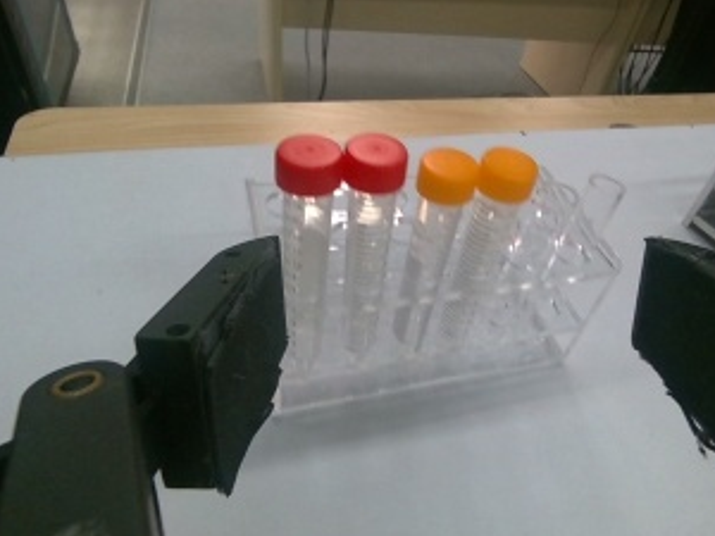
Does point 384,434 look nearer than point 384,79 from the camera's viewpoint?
Yes

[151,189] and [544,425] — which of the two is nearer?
[544,425]

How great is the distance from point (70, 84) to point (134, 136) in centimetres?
148.7

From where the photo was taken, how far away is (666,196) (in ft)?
1.285

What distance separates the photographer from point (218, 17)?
2338 millimetres

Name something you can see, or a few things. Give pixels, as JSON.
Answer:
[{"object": "clear rack", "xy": [439, 358]}]

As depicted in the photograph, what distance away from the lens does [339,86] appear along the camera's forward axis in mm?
1935

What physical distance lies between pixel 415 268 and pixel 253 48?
217.9 centimetres

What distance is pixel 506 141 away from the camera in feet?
1.405

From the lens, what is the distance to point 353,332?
0.723ft

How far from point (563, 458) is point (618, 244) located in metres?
0.178

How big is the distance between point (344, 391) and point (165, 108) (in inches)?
12.87

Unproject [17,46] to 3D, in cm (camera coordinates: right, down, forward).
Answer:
(-74.4, -49.0, 120.6)

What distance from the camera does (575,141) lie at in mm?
440

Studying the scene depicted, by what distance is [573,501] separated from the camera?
21.5 cm

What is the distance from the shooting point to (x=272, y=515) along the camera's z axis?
8.08 inches

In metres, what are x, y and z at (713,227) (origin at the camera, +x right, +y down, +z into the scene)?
(0.253, -0.029, 0.343)

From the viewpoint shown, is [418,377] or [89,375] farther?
[418,377]
